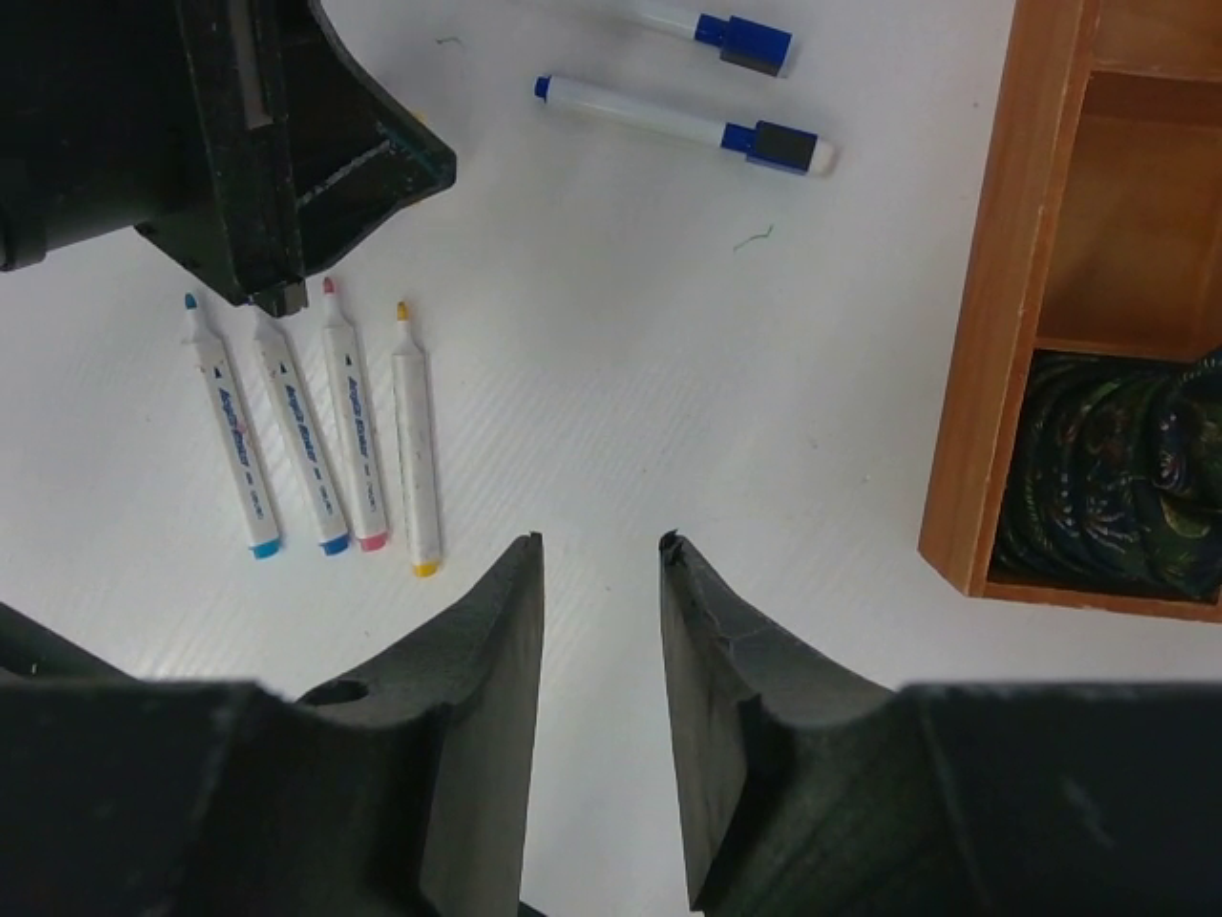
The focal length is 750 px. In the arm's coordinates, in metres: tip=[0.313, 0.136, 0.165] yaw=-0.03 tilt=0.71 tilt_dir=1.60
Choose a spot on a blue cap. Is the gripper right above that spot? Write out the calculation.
Blue cap: pixel (753, 46)
Spot straight below the gripper: (623, 432)
Gap right in the picture ≈ 0.045 m
Gap up in the picture ≈ 0.138 m
Picture right, in the arm's axes = (cos(yaw), sin(yaw)) = (cos(-0.03), sin(-0.03)) = (1.000, -0.030)
Picture up, in the arm's axes = (-sin(yaw), cos(yaw)) = (0.030, 1.000)
Move = gap right × picture right + gap up × picture up = 0.045 × (1.000, -0.030) + 0.138 × (0.030, 1.000) = (0.049, 0.137) m
Target = tip + move = (0.313, 0.136) + (0.049, 0.137) = (0.362, 0.273) m
Distance to move = √(0.049² + 0.137²) = 0.145 m
Lined up (within 0.02 m)? 0.145 ≥ 0.02, so no
